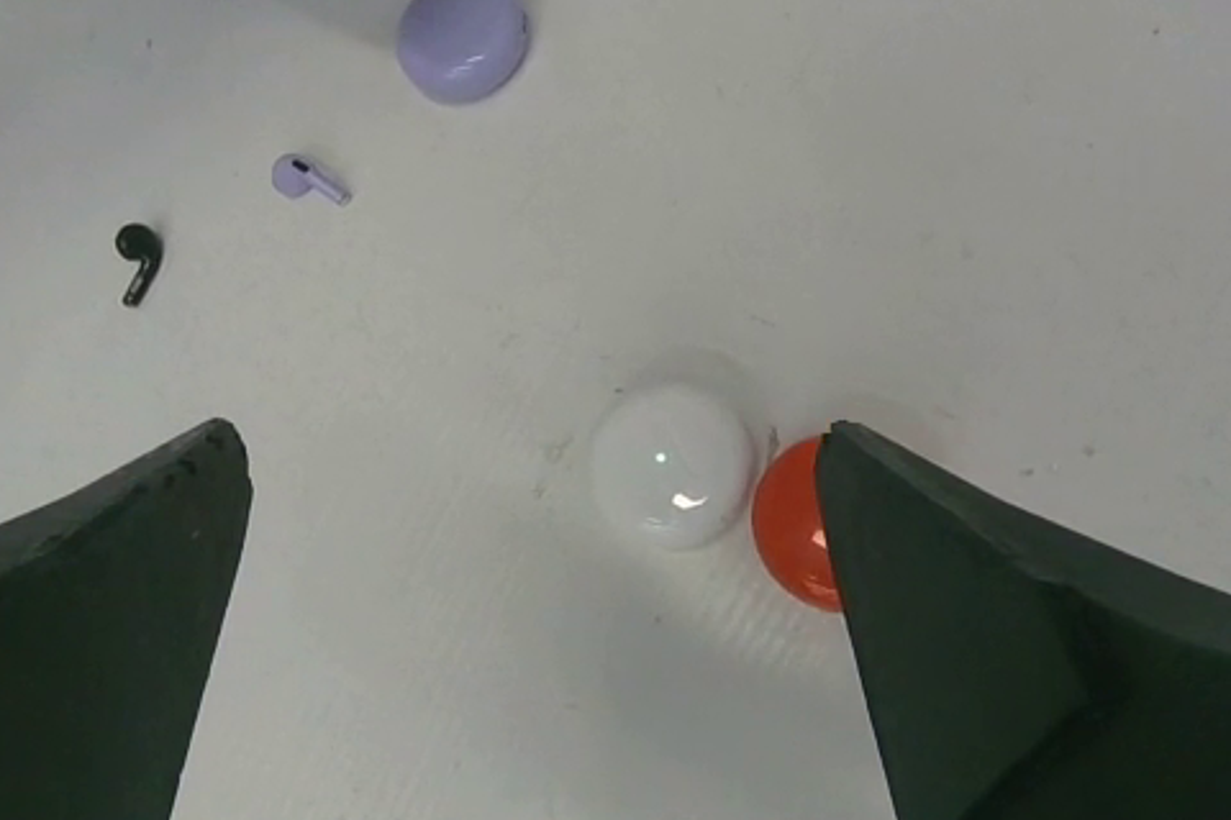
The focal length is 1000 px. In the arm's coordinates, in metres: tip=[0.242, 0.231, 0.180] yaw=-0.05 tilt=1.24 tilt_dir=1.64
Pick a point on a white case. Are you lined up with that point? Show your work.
White case: pixel (673, 467)
Where the gripper would land if lowered straight down: (714, 561)
Error right in the image ≈ -0.008 m
Error up in the image ≈ 0.027 m
Image right, in the arm's axes = (cos(yaw), sin(yaw)) = (cos(-0.05), sin(-0.05)) = (0.999, -0.050)
Image up, in the arm's axes = (-sin(yaw), cos(yaw)) = (0.050, 0.999)
Move = error right × image right + error up × image up = -0.008 × (0.999, -0.050) + 0.027 × (0.050, 0.999) = (-0.007, 0.027) m
Target = tip + move = (0.242, 0.231) + (-0.007, 0.027) = (0.235, 0.258) m
Length of the move = √((-0.007)² + 0.027²) = 0.028 m
Lined up (within 0.02 m)? 0.028 ≥ 0.02, so no
